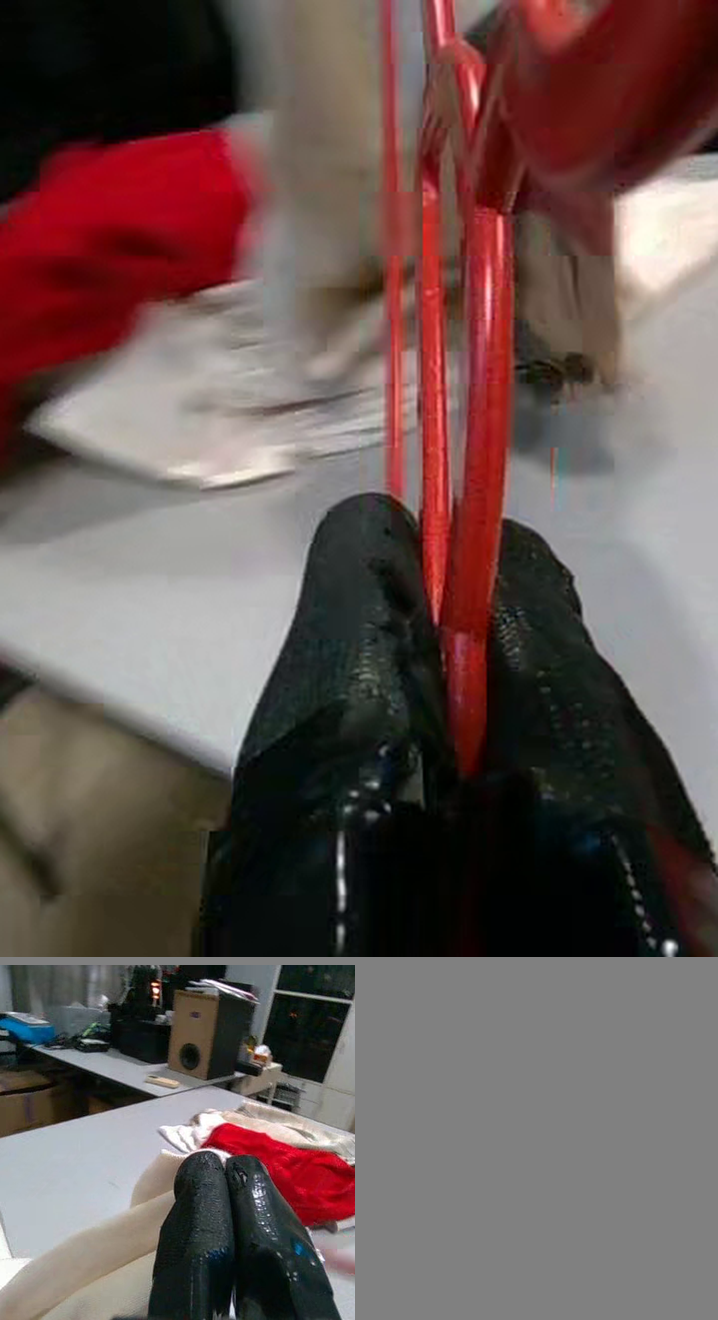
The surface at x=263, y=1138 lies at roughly 606 mm from the camera.
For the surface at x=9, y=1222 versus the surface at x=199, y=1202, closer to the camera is the surface at x=199, y=1202.
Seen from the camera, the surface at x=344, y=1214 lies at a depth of 479 mm.
